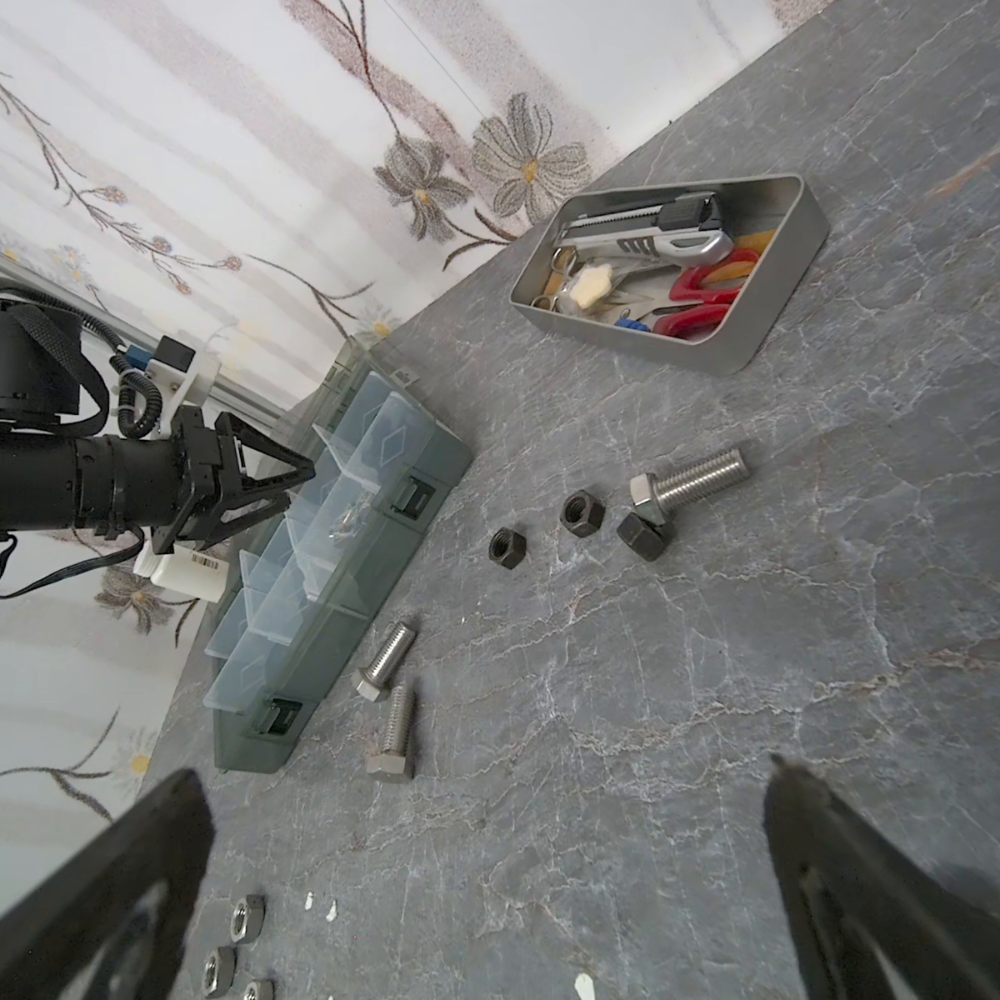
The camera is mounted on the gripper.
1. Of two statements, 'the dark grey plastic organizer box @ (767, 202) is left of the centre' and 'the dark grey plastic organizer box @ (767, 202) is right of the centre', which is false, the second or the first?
The first
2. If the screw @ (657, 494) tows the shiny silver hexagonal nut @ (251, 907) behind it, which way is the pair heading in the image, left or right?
Right
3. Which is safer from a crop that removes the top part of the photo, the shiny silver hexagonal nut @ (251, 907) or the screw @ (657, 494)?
The shiny silver hexagonal nut
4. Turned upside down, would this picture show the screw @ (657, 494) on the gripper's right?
No
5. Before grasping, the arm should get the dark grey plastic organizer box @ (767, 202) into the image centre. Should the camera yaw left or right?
Right
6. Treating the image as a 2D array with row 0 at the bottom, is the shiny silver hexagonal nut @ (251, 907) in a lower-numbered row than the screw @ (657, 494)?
Yes
